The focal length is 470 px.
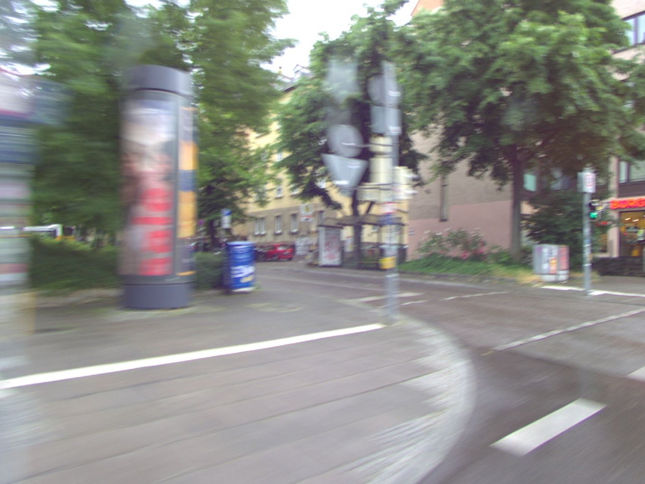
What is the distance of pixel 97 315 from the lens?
9.00 m

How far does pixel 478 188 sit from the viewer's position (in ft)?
95.7

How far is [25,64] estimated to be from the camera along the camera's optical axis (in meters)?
2.08

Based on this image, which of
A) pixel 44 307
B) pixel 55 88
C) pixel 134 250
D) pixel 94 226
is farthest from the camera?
pixel 94 226

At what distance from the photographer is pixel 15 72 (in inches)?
83.7

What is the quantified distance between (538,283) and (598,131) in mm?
5913

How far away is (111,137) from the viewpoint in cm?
1221

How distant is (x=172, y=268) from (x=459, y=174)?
957 inches

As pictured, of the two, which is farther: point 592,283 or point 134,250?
point 592,283

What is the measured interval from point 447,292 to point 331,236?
12.6 m

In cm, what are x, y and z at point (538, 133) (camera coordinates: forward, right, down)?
(2126, 976, -472)

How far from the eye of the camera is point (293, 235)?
4406 centimetres

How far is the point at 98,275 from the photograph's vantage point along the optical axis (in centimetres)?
1144

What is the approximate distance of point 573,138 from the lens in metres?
21.1

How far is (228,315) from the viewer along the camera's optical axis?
917 cm

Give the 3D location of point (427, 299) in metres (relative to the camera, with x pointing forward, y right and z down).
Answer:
(12.52, 2.80, 1.47)

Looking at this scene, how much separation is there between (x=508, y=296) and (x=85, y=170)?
11700 millimetres

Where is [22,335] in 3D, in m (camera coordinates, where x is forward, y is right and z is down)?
(7.12, -4.58, 1.38)

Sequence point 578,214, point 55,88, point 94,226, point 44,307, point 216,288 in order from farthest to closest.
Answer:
point 578,214 > point 216,288 > point 94,226 > point 44,307 > point 55,88

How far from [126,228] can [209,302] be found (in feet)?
8.09

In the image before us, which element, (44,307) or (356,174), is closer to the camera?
(356,174)

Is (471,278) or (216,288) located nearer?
(216,288)

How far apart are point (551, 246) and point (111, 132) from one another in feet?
50.6
